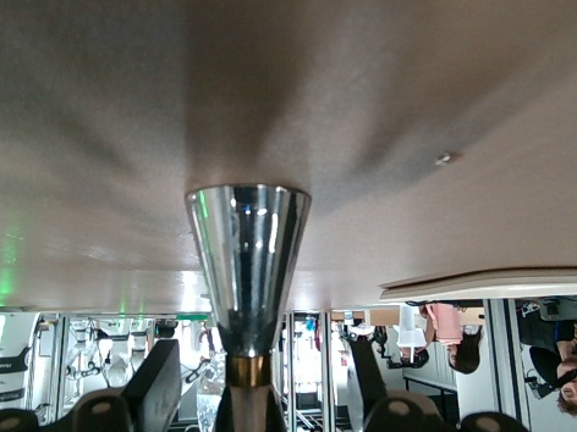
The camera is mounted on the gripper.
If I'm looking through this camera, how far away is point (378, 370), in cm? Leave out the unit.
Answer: 13.5
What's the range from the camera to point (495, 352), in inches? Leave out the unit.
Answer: 32.0
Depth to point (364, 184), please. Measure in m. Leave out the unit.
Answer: 0.141
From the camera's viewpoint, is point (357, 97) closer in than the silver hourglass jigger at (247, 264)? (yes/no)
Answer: yes
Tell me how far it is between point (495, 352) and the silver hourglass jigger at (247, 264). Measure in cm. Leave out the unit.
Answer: 80.2
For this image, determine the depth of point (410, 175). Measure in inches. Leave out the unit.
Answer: 5.2
